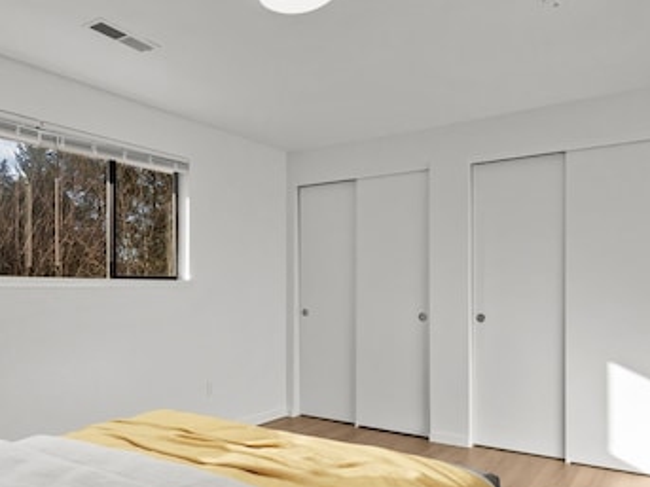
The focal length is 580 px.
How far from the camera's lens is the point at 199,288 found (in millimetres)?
4367

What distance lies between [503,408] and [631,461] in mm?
828

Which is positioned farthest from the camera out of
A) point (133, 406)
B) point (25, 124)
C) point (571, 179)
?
point (571, 179)

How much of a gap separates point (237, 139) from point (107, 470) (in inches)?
143

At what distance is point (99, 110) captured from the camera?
3623 millimetres

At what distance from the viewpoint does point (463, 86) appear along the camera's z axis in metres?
3.95

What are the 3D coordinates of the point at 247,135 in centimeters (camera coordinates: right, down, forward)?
(-67, -90, 491)

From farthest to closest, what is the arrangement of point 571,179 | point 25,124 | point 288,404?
point 288,404
point 571,179
point 25,124

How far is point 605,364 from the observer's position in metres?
4.21

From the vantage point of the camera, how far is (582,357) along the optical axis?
4289mm

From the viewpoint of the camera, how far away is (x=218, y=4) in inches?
104

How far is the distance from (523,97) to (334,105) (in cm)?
125

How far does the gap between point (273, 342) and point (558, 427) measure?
228 cm

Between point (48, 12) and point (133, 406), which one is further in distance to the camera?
point (133, 406)

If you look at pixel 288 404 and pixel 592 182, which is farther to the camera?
pixel 288 404

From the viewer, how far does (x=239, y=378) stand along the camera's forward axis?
187 inches

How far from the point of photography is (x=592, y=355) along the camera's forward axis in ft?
14.0

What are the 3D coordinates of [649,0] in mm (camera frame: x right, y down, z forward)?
(1412, -1073, 2982)

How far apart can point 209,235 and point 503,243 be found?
2198 millimetres

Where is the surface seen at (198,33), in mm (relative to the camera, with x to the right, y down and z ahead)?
(-645, -1047, 2927)

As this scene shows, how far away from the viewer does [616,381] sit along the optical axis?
417 centimetres

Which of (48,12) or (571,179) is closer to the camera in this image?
(48,12)

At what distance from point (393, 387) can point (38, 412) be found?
289cm
